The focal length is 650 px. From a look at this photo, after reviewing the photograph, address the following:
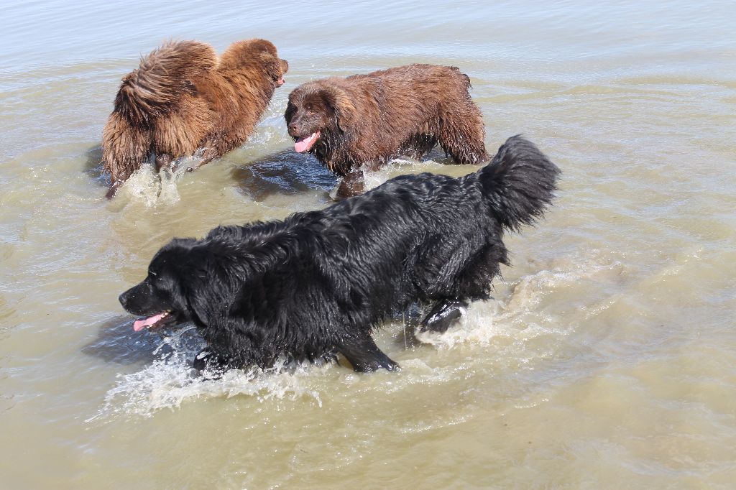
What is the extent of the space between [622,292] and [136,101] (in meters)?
4.82

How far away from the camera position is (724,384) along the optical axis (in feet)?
11.8

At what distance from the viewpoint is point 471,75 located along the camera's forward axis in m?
10.5

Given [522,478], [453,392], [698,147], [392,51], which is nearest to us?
[522,478]

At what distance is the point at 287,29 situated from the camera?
1473 cm

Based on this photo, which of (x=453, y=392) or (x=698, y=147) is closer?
(x=453, y=392)

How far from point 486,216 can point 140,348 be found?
2.57 meters

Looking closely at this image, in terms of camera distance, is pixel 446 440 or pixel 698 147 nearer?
pixel 446 440

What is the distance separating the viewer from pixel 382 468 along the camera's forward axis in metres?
3.35

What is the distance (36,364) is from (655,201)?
5259 millimetres

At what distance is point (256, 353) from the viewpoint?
3.93 meters

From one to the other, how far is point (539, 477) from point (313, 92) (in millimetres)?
4386

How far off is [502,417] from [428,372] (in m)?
0.65

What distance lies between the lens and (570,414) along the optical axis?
356 cm

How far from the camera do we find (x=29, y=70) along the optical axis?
12.0 meters

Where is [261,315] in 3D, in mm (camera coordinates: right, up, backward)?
(-626, -415, -3816)

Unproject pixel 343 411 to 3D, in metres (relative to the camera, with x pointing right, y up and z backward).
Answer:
(-0.15, -0.99, -3.87)

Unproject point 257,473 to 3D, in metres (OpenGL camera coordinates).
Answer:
(-0.58, -1.20, -3.42)

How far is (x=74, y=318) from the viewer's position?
4.89 meters

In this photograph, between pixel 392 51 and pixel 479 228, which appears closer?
pixel 479 228

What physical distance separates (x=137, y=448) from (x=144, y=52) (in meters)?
11.2

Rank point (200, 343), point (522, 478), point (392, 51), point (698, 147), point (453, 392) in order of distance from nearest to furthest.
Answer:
point (522, 478) → point (453, 392) → point (200, 343) → point (698, 147) → point (392, 51)

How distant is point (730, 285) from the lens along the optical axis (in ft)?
15.0
